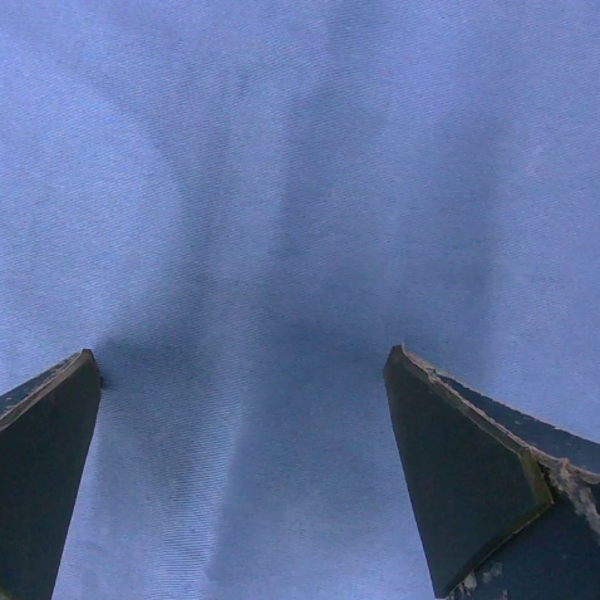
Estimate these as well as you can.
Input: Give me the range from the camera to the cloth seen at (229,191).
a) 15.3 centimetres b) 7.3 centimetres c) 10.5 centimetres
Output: a
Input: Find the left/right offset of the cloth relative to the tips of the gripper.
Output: left: 0.3 centimetres
